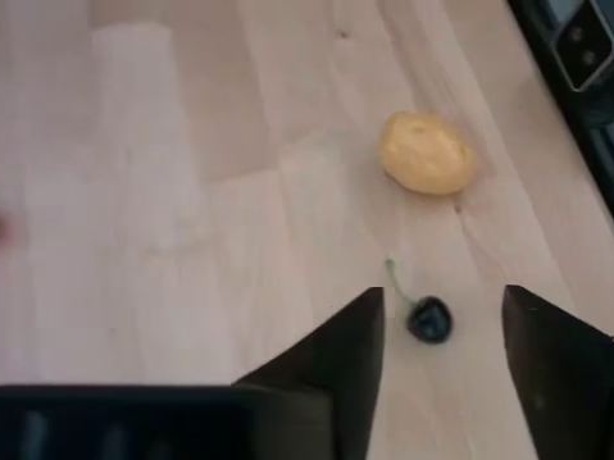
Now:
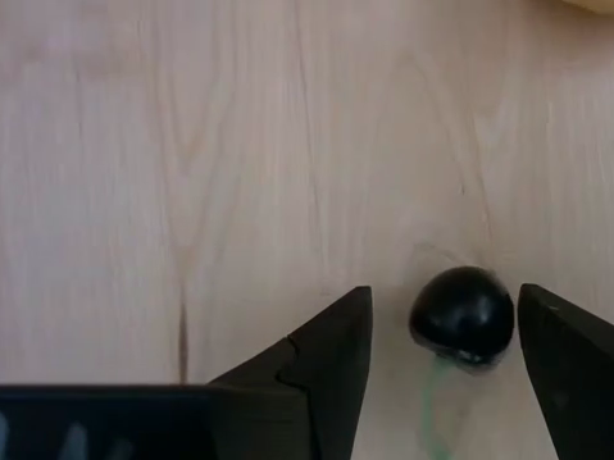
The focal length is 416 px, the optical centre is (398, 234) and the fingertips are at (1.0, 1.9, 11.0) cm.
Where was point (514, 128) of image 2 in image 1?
[408, 251]
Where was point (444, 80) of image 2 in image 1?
[369, 233]
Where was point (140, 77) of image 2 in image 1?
[211, 251]
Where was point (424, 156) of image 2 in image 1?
[366, 272]
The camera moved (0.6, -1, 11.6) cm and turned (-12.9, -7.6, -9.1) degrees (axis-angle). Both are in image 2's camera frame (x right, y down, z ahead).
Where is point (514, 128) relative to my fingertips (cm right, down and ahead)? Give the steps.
Same point in image 1: (408, 251)
Lens distortion: small
Without the rotation = (408, 251) rotated by (12.9, 7.6, 9.1) degrees = (469, 162)
Shift in x = 469 - 514 = -45 px
Pixels from centre = 469 - 398 = 71 px
Depth = (focal length × move right - pixels from centre × move ahead) / shift = (416 × 0.6 - 71 × 11.6) / (-45) = (249.6 - 823.6) / (-45) = -574 / (-45) = 12.8 cm
Right of the camera = (x - centre x) × depth / focal length = (514 - 398) × 12.8 / 416 = 3.6 cm
Down from the camera = (y - centre y) × depth / focal length = (128 - 234) × 12.8 / 416 = -3.3 cm
From the fingertips = (right, down, depth) - fingertips = (3.6, -3.3, 12.8) - (1.0, 1.9, 11.0) = (2.6, -5.2, 1.8) cm
Between the fingers? no
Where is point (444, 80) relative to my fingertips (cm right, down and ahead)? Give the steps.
Same point in image 1: (369, 233)
Lens distortion: small
Without the rotation = (369, 233) rotated by (12.9, 7.6, 9.1) degrees = (432, 138)
Shift in y = 138 - 80 = 58 px
Pixels from centre = 138 - 234 = -96 px
Depth = (focal length × move down - pixels from centre × move ahead) / shift = (416 × (-1) - (-96) × 11.6) / 58 = (-416 - (-1113.6)) / 58 = 697.6 / 58 = 12.0 cm
Right of the camera = (x - centre x) × depth / focal length = (444 - 398) × 12.0 / 416 = 1.3 cm
Down from the camera = (y - centre y) × depth / focal length = (80 - 234) × 12.0 / 416 = -4.4 cm
From the fingertips = (right, down, depth) - fingertips = (1.3, -4.4, 12.0) - (1.0, 1.9, 11.0) = (0.3, -6.3, 1.0) cm
Between the fingers? no
